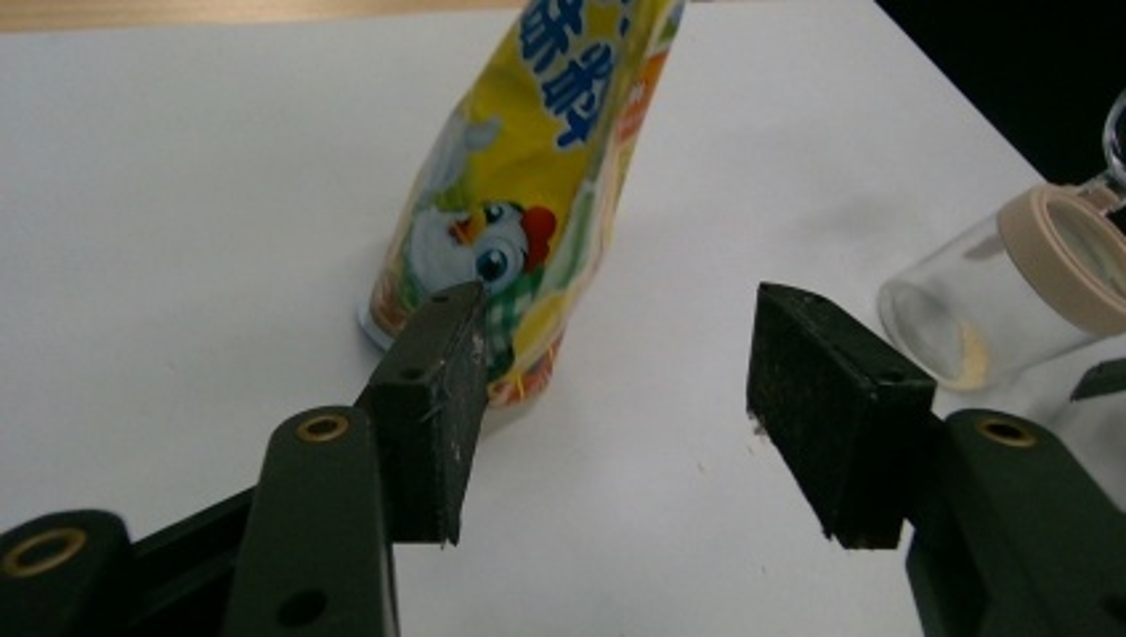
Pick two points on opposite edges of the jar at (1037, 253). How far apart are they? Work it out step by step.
Actual size ≈ 7.3 cm
Edges: (1000, 207), (1103, 336)
Size in pixels = √((1103 - 1000)² + (336 - 207)²) = 165 px
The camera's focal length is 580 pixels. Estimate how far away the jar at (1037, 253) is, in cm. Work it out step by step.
Distance from the camera = focal length × actual size / size in pixels = 580 × 7.3 / 165 = 25.7 cm
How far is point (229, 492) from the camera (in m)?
0.17
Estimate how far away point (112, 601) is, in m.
0.05
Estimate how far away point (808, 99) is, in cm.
43.2
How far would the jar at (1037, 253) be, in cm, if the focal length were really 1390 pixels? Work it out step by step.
Distance from the camera = focal length × actual size / size in pixels = 1390 × 7.3 / 165 = 61.5 cm
